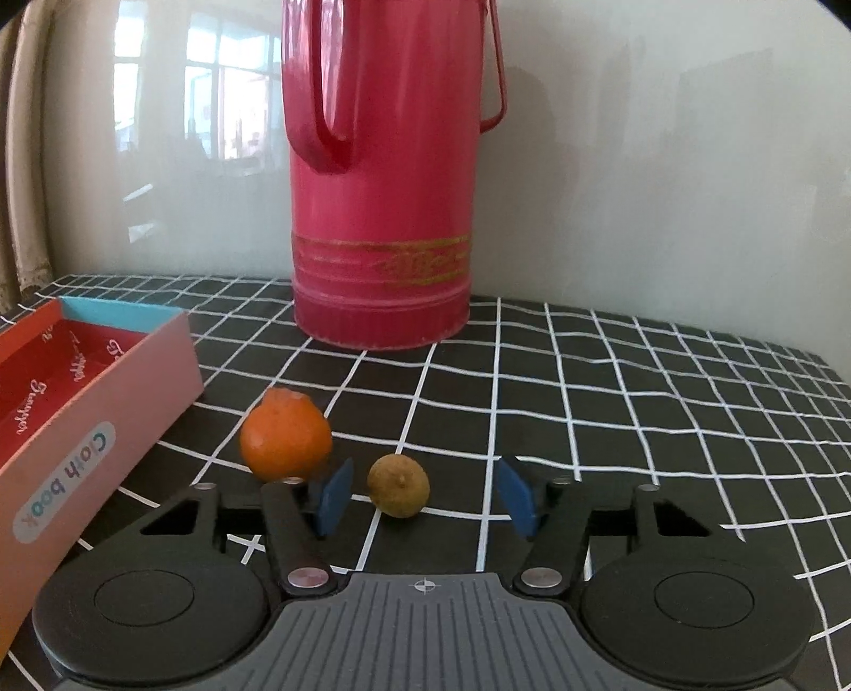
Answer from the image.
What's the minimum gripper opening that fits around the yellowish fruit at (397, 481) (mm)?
27 mm

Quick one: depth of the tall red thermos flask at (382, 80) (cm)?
19.4 cm

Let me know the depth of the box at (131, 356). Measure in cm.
16.0 cm

